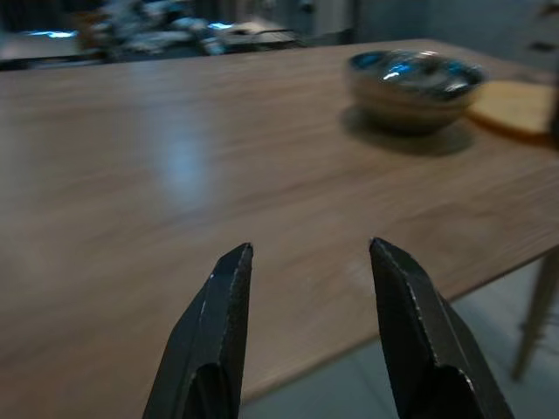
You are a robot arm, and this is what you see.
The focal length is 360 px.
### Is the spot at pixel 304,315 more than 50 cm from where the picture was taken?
no

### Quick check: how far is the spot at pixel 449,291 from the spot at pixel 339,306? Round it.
Roughly 7 cm in a straight line.

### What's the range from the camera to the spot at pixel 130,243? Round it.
Approximately 23 cm.

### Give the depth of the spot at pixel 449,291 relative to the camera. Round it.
Approximately 21 cm.

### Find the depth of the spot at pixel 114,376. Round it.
Somewhere near 16 cm.

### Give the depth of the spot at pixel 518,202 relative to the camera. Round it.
About 28 cm.

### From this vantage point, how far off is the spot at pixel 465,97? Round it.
Roughly 36 cm from the viewpoint.

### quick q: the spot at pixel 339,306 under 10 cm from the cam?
no

